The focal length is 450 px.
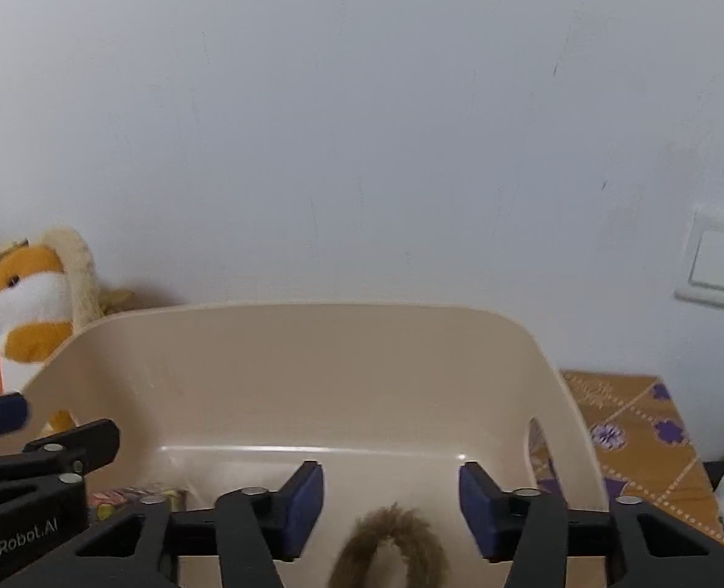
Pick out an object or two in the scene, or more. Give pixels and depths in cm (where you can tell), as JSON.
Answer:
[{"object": "brown plush", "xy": [389, 550]}, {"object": "beige container", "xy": [302, 329], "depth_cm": 28.7}]

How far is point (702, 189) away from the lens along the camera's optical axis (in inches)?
12.00

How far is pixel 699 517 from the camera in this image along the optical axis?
23.4cm

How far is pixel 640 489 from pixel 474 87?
32.2 centimetres

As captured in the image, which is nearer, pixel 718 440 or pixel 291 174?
pixel 291 174

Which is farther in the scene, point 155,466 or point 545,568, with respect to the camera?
point 155,466

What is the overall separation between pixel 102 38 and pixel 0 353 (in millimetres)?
290

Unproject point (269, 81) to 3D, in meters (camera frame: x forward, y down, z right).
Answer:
(0.340, -0.173, -0.076)

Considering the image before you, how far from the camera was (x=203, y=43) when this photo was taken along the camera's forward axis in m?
0.330

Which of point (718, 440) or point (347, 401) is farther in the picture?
point (718, 440)

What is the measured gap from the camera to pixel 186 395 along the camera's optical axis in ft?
1.029

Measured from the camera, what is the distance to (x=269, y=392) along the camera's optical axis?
0.308m

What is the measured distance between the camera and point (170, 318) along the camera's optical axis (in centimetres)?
28.8

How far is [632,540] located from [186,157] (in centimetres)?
41.3

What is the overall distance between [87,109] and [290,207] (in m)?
0.238

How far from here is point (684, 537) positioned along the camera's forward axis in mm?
61

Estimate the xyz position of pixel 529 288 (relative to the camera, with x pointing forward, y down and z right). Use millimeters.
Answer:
(380, -7, 143)

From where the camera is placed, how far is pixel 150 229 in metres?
0.419
